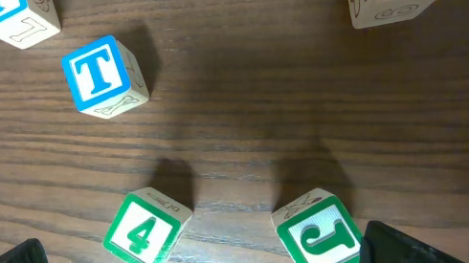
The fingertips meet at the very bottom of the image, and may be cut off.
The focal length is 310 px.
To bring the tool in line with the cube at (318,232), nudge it right.
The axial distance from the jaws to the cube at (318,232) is 3.3 cm.
